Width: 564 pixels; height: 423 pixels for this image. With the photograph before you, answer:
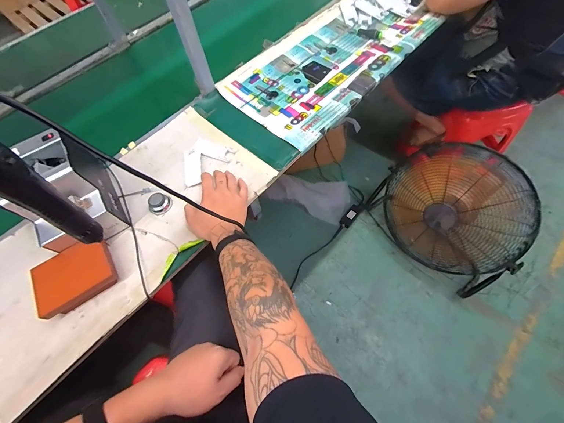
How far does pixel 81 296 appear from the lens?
482 mm

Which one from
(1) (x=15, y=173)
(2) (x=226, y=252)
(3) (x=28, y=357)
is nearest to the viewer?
(1) (x=15, y=173)

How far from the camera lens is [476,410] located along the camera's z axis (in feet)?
3.317

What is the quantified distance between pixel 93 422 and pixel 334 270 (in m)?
1.067

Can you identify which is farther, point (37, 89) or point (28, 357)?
point (37, 89)

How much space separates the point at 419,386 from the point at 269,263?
3.433 feet

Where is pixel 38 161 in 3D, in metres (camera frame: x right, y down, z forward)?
(-0.454, -0.094, 0.499)

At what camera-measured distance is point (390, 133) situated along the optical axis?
4.741 feet

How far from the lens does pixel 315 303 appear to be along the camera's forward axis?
1.213 meters

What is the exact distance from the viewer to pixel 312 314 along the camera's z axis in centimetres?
119.1

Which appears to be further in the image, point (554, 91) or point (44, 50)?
point (44, 50)

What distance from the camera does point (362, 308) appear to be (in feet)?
3.906

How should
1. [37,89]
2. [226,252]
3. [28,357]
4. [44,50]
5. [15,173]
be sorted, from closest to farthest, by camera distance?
[15,173]
[226,252]
[28,357]
[37,89]
[44,50]

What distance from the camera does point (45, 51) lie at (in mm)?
1043

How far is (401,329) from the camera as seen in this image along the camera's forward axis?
3.775ft

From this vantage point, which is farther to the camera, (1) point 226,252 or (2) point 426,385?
(2) point 426,385

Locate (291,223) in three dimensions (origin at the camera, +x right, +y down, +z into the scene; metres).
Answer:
(0.051, 0.064, 1.393)

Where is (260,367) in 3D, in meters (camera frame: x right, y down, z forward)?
(-0.020, 0.149, 0.255)

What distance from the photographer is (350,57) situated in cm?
77.7

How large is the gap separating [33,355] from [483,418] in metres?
1.407

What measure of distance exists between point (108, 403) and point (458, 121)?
53.59 inches

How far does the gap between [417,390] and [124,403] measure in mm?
1103

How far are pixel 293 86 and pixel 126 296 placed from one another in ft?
2.085
